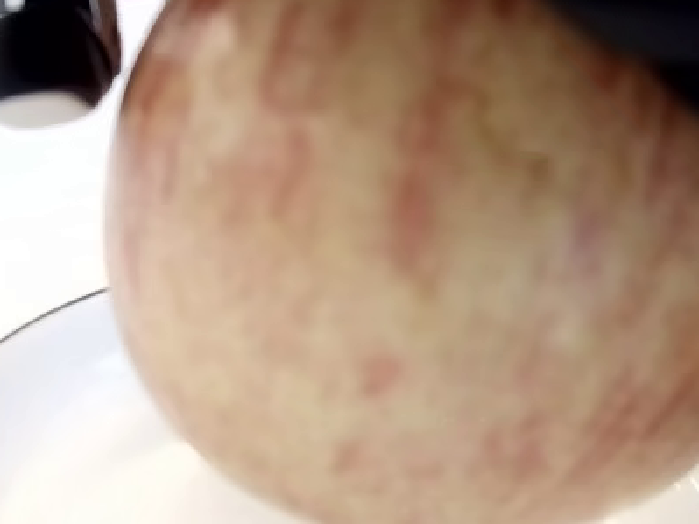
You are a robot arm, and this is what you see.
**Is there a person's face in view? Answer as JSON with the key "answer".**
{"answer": "no"}

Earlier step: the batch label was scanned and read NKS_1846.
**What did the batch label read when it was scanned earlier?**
It read NKS_1846.

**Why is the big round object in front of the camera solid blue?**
It isn't blue; it is pale yellowish with reddish streaks.

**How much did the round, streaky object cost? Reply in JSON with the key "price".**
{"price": "can't tell from the photo"}

**Report the depth value at the plate at (27, 514). Use centimeters. Leave out the unit.**
13.1

